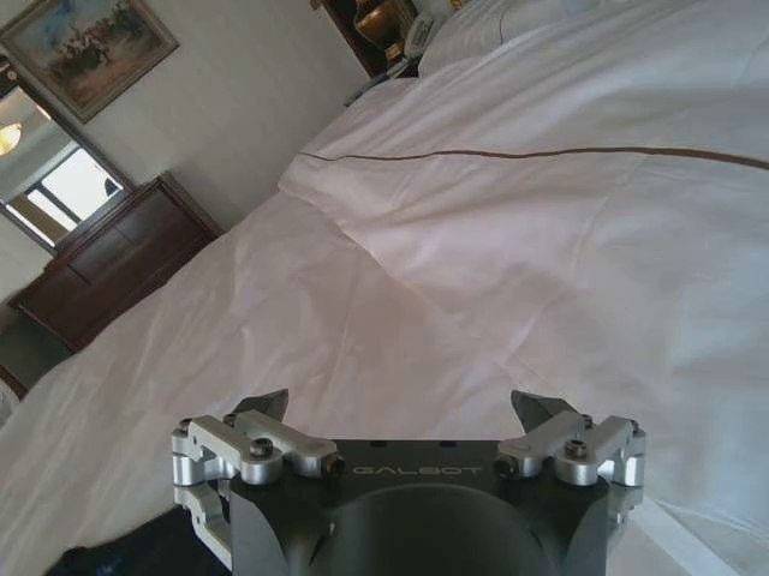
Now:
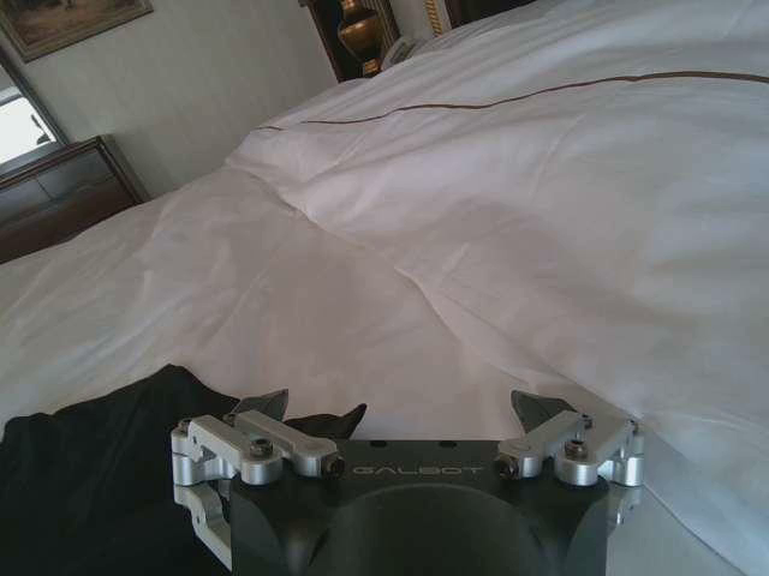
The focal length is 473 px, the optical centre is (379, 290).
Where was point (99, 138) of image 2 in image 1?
[159, 178]
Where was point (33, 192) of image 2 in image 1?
[115, 240]
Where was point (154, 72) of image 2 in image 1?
[192, 102]
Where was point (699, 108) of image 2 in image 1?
[709, 197]
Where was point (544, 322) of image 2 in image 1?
[597, 409]
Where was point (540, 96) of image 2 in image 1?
[568, 157]
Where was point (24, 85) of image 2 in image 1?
[86, 143]
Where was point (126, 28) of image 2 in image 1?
[160, 67]
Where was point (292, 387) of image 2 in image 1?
hidden
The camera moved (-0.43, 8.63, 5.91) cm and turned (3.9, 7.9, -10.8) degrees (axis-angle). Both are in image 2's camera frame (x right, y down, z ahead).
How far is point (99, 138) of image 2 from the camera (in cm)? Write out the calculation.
Same point in image 1: (159, 178)
Lens distortion: small
Corrected for the turn = (159, 178) rotated by (-3.9, -7.9, 10.8) degrees = (103, 157)
Disparity in y = 157 - 138 = 19 px
Pixels from centre = 157 - 290 = -133 px
Depth = (focal length * move down - pixels from centre * move ahead) / disparity = (473 * 8.63 - (-133) * 5.91) / 19 = (4081.99 - (-786.03)) / 19 = 4868.02 / 19 = 256.2 cm
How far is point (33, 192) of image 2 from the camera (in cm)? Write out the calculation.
Same point in image 1: (115, 240)
Lens distortion: small
Corrected for the turn = (115, 240) rotated by (-3.9, -7.9, 10.8) degrees = (38, 210)
Disparity in y = 210 - 192 = 18 px
Pixels from centre = 210 - 290 = -80 px
Depth = (focal length * move down - pixels from centre * move ahead) / disparity = (473 * 8.63 - (-80) * 5.91) / 18 = (4081.99 - (-472.8)) / 18 = 4554.79 / 18 = 253.0 cm
